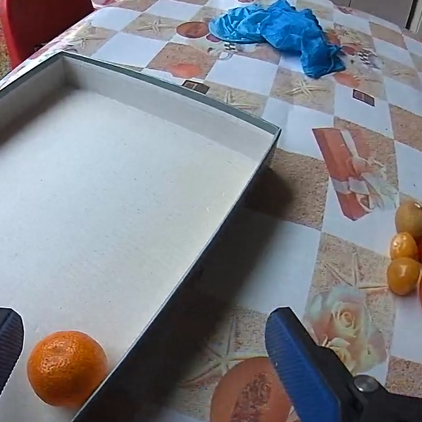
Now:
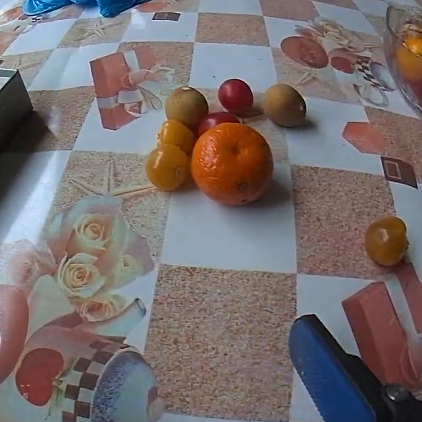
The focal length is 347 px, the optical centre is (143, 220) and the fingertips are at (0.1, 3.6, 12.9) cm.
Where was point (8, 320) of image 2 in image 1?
[273, 393]
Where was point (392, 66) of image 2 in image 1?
out of view
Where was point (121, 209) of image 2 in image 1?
[365, 303]
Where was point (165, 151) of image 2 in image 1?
[410, 265]
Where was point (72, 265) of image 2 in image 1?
[332, 348]
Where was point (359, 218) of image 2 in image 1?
out of view
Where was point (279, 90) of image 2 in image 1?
out of view
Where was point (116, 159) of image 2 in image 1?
[359, 252]
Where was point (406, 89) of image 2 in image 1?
out of view
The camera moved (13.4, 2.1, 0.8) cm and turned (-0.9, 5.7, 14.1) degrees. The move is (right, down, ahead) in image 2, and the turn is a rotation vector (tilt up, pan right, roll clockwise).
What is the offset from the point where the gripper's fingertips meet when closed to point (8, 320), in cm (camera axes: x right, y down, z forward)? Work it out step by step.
In image 1: (273, 393)
Lens distortion: too large to triangulate
Estimated depth ≈ 15.2 cm
Right of the camera ≈ -6.4 cm
Down from the camera ≈ 4.8 cm
From the fingertips = (right, down, depth) - fingertips = (-6.4, 4.8, 15.2) - (0.1, 3.6, 12.9) = (-6.5, 1.2, 2.3) cm
Would the fingertips close on that exact spot? no
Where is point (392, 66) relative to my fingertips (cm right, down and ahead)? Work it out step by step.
In image 1: out of view, so can't triangulate
Estimated depth ≈ 19.0 cm
Right of the camera ≈ 18.7 cm
Down from the camera ≈ -11.5 cm
From the fingertips = (right, down, depth) - fingertips = (18.7, -11.5, 19.0) - (0.1, 3.6, 12.9) = (18.6, -15.1, 6.1) cm
Would the fingertips close on that exact spot? no
